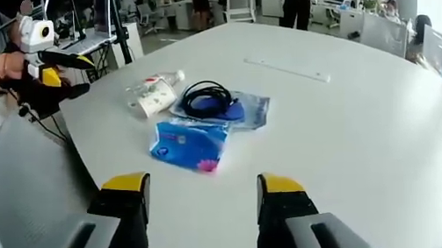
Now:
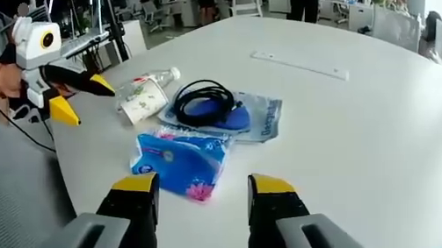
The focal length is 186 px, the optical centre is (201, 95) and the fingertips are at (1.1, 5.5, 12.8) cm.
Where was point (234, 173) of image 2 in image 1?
[235, 152]
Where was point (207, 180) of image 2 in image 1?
[213, 156]
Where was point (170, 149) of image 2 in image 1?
[184, 134]
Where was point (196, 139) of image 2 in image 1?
[203, 126]
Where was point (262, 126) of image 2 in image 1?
[254, 117]
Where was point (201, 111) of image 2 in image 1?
[205, 106]
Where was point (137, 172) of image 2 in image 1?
[156, 153]
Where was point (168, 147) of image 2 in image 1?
[181, 132]
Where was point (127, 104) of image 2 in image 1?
[143, 100]
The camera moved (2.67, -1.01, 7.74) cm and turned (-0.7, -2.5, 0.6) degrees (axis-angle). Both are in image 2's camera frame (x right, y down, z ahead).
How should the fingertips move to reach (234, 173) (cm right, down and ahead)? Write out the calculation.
Same point in image 1: (235, 152)
Lens distortion: too large to triangulate
Depth ≈ 23.2 cm
Right of the camera ≈ 4.5 cm
Down from the camera ≈ 10.7 cm
Offset = (right, down, depth) − fingertips = (4.5, 10.7, 23.2) − (1.1, 5.5, 12.8) = (3.4, 5.2, 10.4) cm
Is that point where the fingertips would close? no
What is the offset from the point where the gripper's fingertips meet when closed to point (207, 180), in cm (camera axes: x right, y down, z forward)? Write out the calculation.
Same point in image 1: (213, 156)
Lens distortion: too large to triangulate
Depth ≈ 21.5 cm
Right of the camera ≈ 0.8 cm
Down from the camera ≈ 10.8 cm
Offset = (right, down, depth) − fingertips = (0.8, 10.8, 21.5) − (1.1, 5.5, 12.8) = (-0.3, 5.3, 8.7) cm
Is that point where the fingertips would close? no
